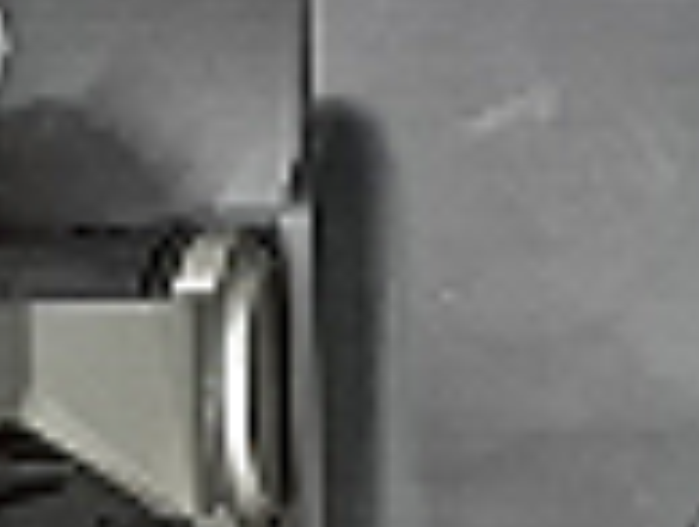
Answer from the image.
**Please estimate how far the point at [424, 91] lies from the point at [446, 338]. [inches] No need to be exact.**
4 inches.

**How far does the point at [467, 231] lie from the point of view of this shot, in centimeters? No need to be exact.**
38 centimeters.

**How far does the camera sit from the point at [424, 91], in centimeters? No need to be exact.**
40 centimeters.

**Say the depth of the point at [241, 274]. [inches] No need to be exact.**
13 inches.

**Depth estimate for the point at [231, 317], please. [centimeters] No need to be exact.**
32 centimeters.

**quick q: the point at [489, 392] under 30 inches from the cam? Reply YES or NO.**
YES.

